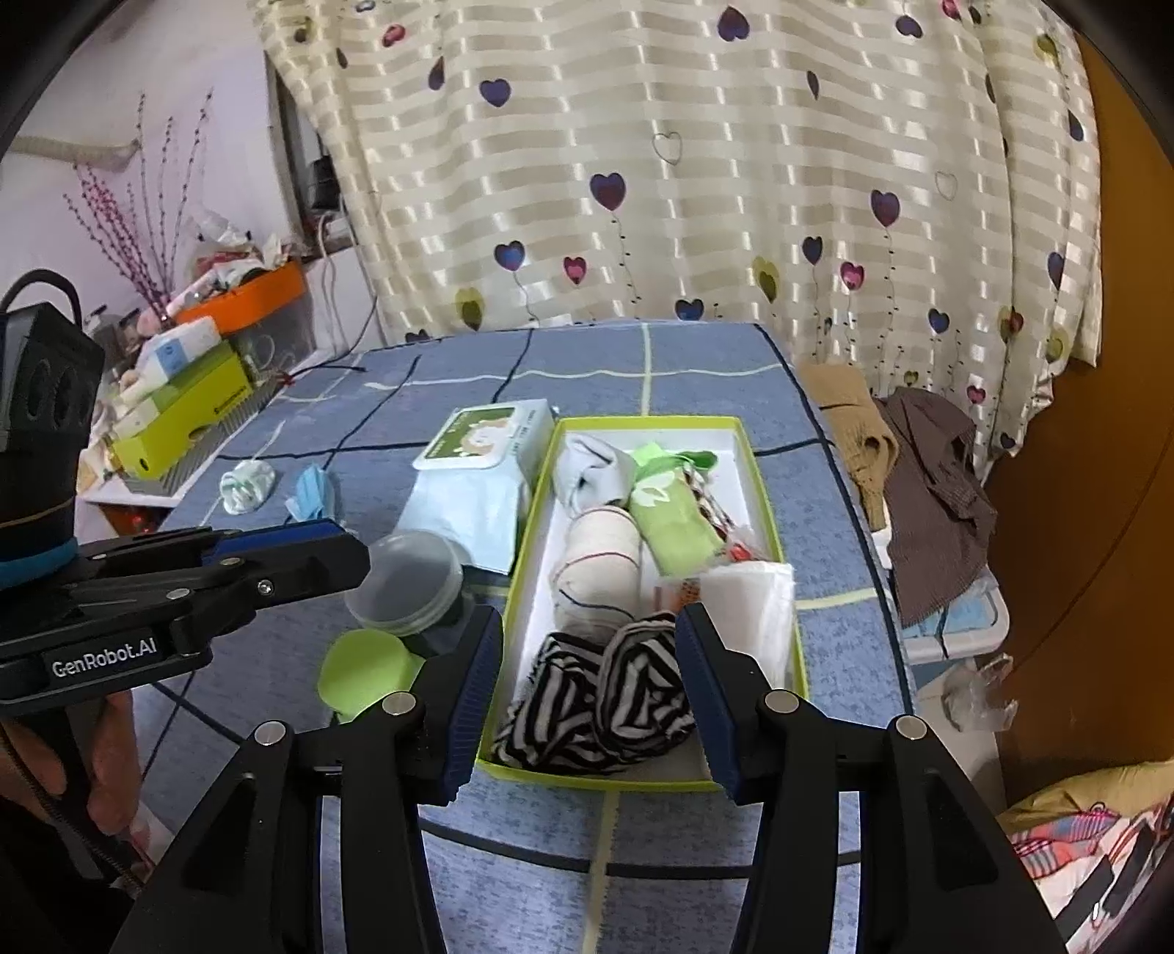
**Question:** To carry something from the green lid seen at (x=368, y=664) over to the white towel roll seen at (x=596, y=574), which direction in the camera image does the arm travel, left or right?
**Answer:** right

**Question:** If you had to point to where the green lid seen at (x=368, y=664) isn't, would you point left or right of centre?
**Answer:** right

